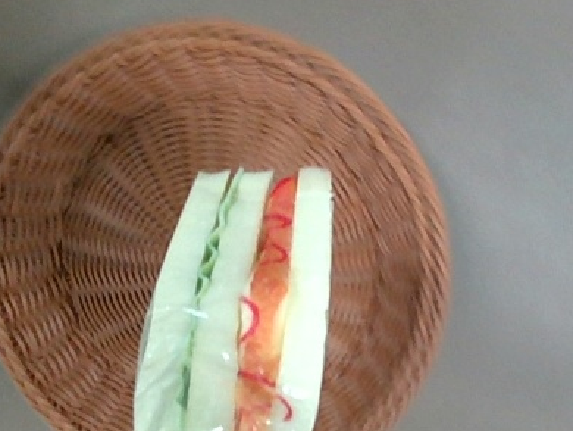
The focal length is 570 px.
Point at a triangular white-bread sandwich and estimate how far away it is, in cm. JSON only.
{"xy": [229, 369], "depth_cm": 14.2}
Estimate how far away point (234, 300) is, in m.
0.154
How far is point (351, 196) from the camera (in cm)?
35.8
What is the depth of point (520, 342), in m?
0.388
